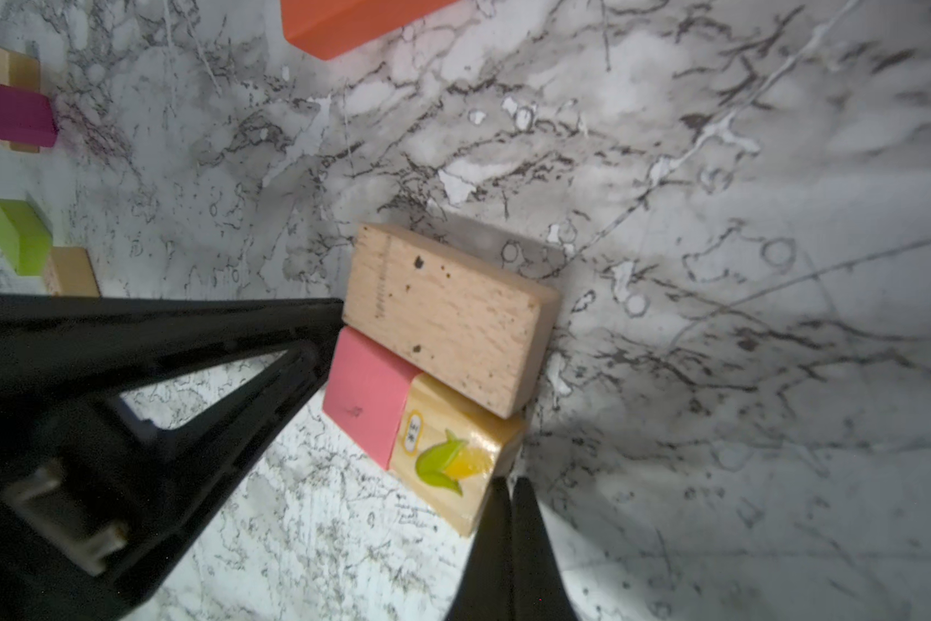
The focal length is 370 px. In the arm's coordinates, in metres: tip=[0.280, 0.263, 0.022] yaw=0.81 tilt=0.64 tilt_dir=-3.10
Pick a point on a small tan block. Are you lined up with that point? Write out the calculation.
Small tan block: pixel (450, 310)
Spot straight below the gripper: (526, 481)
Error right in the picture ≈ -0.013 m
Error up in the picture ≈ 0.044 m
Picture right, in the arm's axes = (cos(yaw), sin(yaw)) = (cos(0.81), sin(0.81)) = (0.689, 0.724)
Picture up, in the arm's axes = (-sin(yaw), cos(yaw)) = (-0.724, 0.689)
Move = error right * picture right + error up * picture up = -0.013 * (0.689, 0.724) + 0.044 * (-0.724, 0.689) = (-0.041, 0.021) m
Goal = tip + move = (0.280, 0.263) + (-0.041, 0.021) = (0.239, 0.284) m
Distance to move = sqrt((-0.041)^2 + 0.021^2) = 0.046 m
Lined up (within 0.02 m)? 0.046 >= 0.02, so no
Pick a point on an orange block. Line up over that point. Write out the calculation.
Orange block: pixel (343, 6)
Spot straight below the gripper: (526, 481)
Error right in the picture ≈ -0.046 m
Error up in the picture ≈ 0.122 m
Picture right, in the arm's axes = (cos(yaw), sin(yaw)) = (cos(0.81), sin(0.81)) = (0.689, 0.724)
Picture up, in the arm's axes = (-sin(yaw), cos(yaw)) = (-0.724, 0.689)
Move = error right * picture right + error up * picture up = -0.046 * (0.689, 0.724) + 0.122 * (-0.724, 0.689) = (-0.120, 0.051) m
Goal = tip + move = (0.280, 0.263) + (-0.120, 0.051) = (0.160, 0.314) m
Distance to move = sqrt((-0.120)^2 + 0.051^2) = 0.130 m
Lined up before the move (within 0.02 m)? 0.130 >= 0.02, so no
